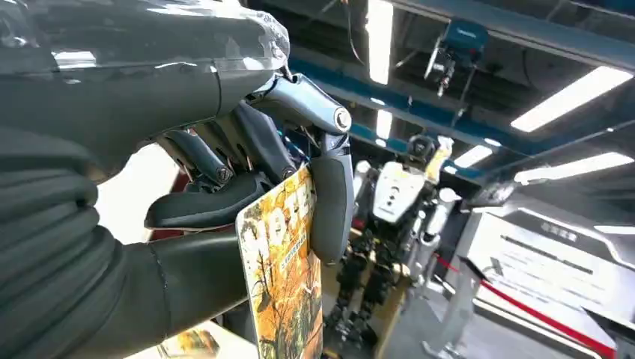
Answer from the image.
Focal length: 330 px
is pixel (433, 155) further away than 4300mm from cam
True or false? False
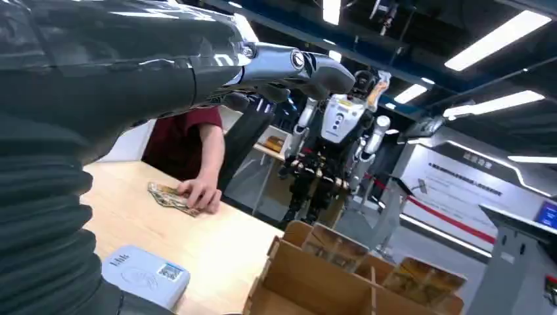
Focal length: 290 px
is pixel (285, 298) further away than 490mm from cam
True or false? False
